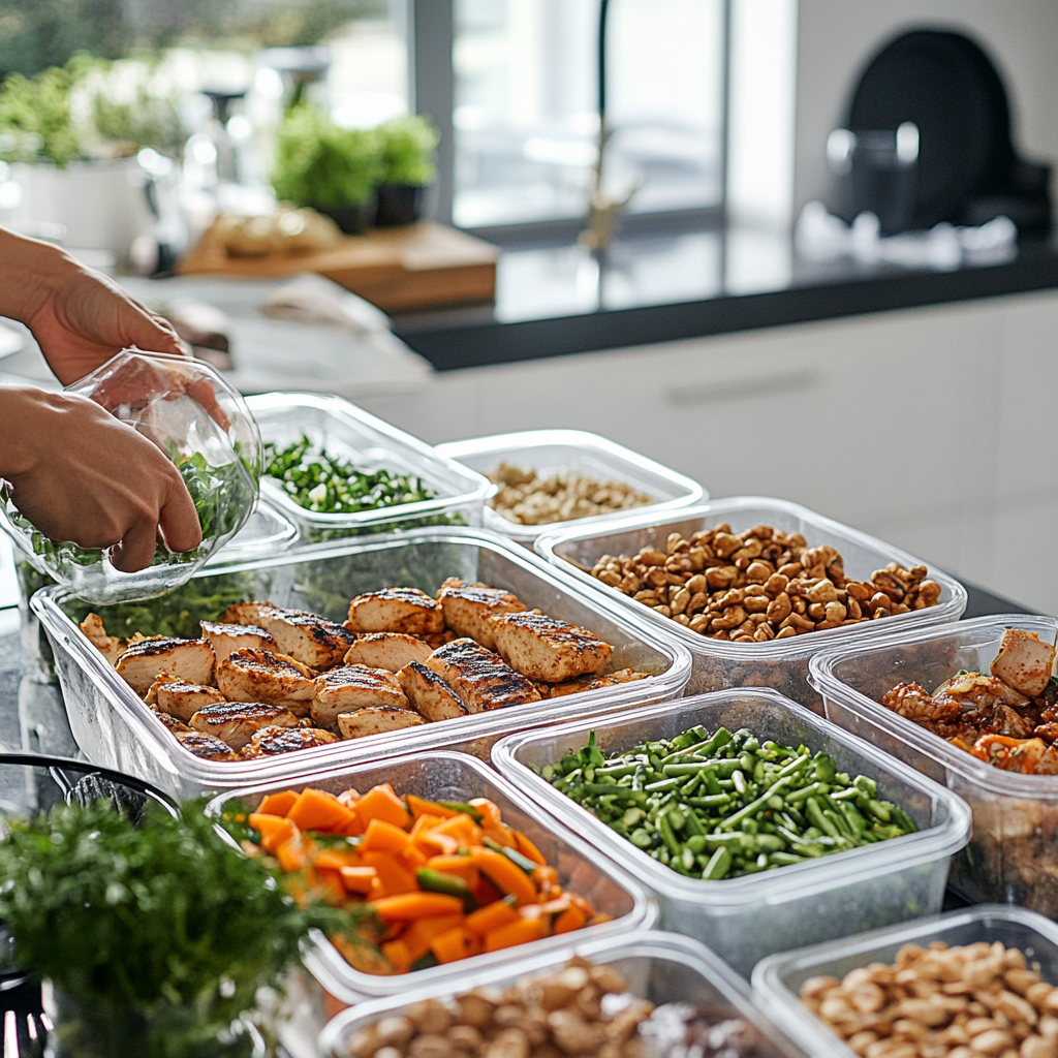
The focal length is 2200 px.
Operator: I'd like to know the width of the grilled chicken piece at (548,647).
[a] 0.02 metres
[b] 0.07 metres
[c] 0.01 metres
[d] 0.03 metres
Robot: d
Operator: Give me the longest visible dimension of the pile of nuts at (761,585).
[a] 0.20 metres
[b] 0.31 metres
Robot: a
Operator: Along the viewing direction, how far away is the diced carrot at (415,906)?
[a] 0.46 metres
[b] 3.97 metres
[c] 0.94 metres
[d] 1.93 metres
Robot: c
